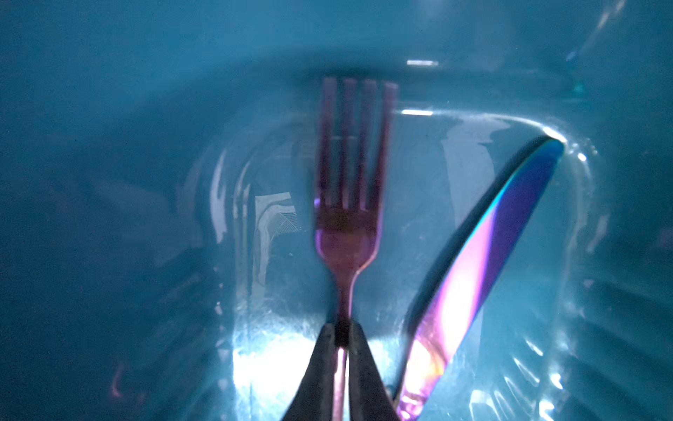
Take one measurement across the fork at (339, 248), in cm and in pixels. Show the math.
True size ≈ 2.2 cm
Edges: (315, 246), (376, 253)
Size in pixels = √((376 - 315)² + (253 - 246)²) = 61 px
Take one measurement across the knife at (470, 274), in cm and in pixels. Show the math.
True size ≈ 2.1 cm
Edges: (442, 259), (492, 287)
Size in pixels = √((492 - 442)² + (287 - 259)²) = 57 px
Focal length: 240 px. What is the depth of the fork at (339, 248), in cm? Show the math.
Distance = focal length × true size / size in pixels = 240 × 2.2 / 61 = 8.7 cm
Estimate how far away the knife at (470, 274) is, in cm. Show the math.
Distance = focal length × true size / size in pixels = 240 × 2.1 / 57 = 8.8 cm
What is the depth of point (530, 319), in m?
0.09
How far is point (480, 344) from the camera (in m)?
0.10
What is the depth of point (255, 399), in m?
0.10
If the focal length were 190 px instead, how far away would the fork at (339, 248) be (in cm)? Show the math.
Distance = focal length × true size / size in pixels = 190 × 2.2 / 61 = 6.9 cm
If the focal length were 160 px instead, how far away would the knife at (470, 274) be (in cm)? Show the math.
Distance = focal length × true size / size in pixels = 160 × 2.1 / 57 = 5.9 cm
